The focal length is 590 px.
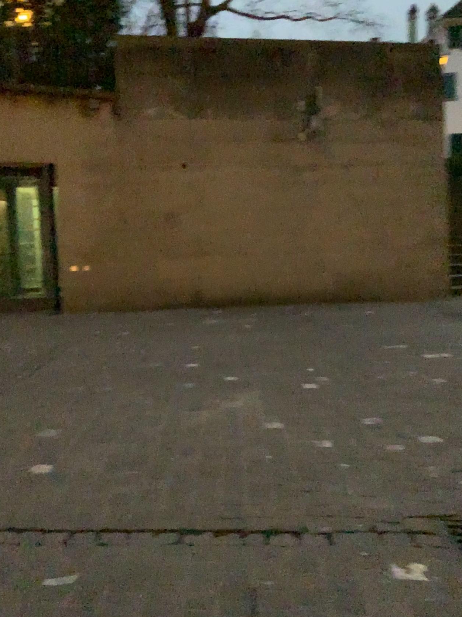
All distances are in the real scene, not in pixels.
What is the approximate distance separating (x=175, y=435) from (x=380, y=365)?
6.51 ft

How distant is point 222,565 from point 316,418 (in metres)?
1.59

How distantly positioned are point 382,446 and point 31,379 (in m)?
2.63

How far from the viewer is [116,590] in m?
1.83

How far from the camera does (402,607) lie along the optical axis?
1.71m

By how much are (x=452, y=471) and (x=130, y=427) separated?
1.71m

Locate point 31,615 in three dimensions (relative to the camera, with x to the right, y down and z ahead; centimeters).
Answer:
(-56, 87, 170)

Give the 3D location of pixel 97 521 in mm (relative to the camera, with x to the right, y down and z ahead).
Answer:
(-514, 820, 2307)

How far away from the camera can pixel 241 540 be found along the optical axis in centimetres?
214

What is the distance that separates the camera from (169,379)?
4.34m

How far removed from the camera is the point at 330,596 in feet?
5.84

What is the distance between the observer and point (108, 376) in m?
4.42

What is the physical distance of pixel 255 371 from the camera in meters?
4.54

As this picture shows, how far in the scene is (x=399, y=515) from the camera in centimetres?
232

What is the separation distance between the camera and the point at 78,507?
2.42 m

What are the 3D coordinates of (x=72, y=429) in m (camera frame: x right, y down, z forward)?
(-0.88, 0.67, 3.32)

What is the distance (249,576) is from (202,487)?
72 cm
